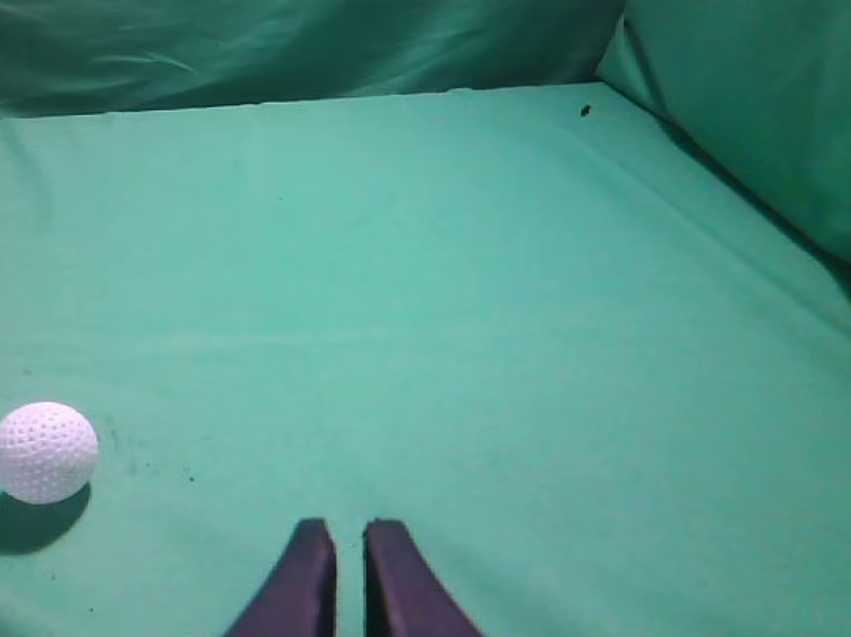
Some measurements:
Find the left/right offset of the ball at column 43, row 451 relative to the tips of the gripper. -> 0.110 meters left
How far should I advance the hand so its fingertips are level with the ball at column 43, row 451? -> roughly 0.155 meters
